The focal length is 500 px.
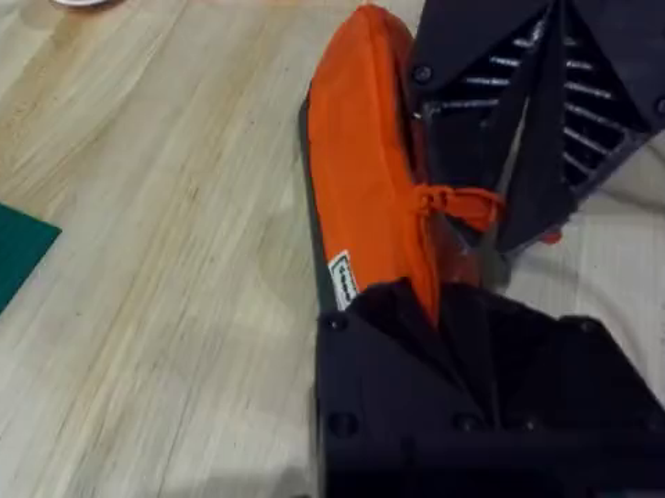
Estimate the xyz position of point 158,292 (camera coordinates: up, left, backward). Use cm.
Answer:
(-2.6, 10.3, -29.2)

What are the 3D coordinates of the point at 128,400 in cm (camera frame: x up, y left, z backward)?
(-8.1, 11.0, -26.5)

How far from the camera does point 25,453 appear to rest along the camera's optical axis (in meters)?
0.252

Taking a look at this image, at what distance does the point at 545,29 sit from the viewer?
171mm

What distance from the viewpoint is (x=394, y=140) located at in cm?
19.9

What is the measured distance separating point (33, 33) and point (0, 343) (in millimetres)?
257

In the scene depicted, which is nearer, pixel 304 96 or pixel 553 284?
pixel 553 284

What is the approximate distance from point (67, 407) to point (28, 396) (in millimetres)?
23

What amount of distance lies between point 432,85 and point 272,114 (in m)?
0.199

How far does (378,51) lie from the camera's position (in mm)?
216

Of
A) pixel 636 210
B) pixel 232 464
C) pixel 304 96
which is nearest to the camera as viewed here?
pixel 232 464

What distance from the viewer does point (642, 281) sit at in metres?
0.297

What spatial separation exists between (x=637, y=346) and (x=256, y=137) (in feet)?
0.853

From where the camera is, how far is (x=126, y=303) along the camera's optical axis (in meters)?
0.289

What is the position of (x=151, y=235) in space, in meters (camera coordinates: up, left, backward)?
(0.008, 0.113, -0.310)

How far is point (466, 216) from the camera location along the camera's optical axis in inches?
7.42

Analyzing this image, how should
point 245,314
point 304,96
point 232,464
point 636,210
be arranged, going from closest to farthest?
point 232,464 < point 245,314 < point 636,210 < point 304,96

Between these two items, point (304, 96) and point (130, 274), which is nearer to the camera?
point (130, 274)

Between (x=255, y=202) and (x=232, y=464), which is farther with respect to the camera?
(x=255, y=202)

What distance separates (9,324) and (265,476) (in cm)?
17.2

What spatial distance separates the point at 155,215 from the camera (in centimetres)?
31.6

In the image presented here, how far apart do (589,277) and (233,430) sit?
21.7cm

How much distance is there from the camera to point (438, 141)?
180mm
